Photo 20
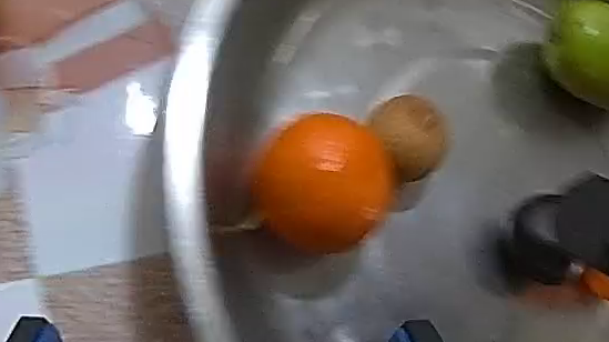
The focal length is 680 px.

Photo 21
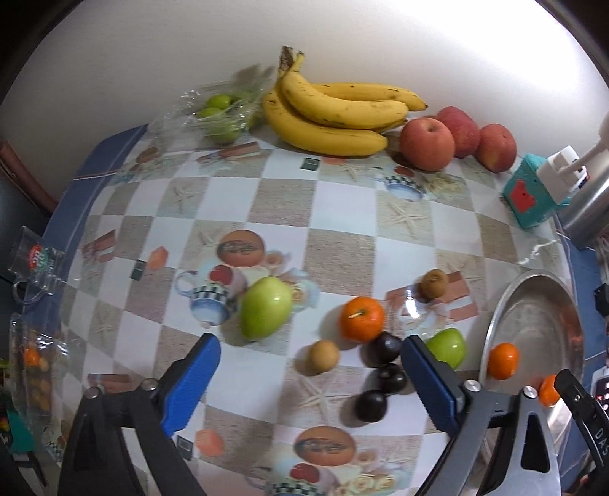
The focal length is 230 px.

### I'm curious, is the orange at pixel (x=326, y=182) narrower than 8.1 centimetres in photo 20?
Yes

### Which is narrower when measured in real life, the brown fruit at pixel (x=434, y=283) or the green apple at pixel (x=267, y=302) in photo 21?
The brown fruit

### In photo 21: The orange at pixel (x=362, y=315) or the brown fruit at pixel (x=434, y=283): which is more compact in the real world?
The brown fruit

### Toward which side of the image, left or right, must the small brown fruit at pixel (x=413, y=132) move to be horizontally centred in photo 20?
Left

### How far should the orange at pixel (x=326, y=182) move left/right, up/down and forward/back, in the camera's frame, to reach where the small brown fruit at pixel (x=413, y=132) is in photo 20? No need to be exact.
Right by 3 centimetres, up by 1 centimetre and forward by 2 centimetres

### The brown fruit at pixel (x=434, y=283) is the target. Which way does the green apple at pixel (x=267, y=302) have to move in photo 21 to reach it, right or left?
Right

